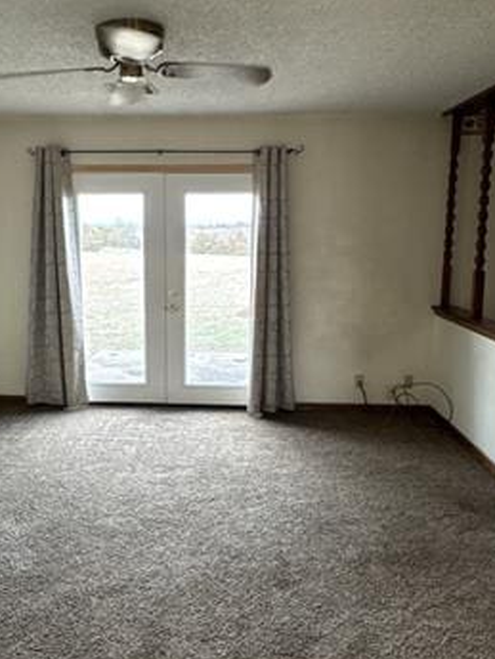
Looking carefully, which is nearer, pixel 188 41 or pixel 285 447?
pixel 188 41

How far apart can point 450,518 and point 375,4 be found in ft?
8.13

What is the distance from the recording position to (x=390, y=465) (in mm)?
3876

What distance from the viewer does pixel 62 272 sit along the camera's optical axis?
451 centimetres

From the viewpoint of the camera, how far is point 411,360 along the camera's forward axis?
496 cm

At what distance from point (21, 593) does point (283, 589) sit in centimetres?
109

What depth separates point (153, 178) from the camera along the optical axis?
455cm

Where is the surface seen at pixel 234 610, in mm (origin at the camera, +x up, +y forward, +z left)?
(-1113, 2365, 70)

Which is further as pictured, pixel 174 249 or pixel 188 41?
pixel 174 249

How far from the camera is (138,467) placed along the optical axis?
3.68 m

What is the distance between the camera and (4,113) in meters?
4.29

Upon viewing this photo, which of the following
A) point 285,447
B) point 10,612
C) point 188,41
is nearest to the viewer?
point 10,612

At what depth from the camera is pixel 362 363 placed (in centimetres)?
494

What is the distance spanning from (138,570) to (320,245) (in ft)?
9.75

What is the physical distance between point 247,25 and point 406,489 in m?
2.61

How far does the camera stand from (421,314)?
16.2 feet

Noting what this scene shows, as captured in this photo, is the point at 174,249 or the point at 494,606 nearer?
the point at 494,606

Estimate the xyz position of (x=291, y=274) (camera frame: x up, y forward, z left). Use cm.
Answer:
(44, 472, -31)

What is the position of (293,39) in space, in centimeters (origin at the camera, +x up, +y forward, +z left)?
(137, 278, -20)

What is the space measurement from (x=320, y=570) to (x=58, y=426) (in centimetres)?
242

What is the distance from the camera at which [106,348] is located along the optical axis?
480 cm

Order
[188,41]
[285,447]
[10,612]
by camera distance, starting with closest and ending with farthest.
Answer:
[10,612], [188,41], [285,447]

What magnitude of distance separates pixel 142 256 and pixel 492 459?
2844 millimetres
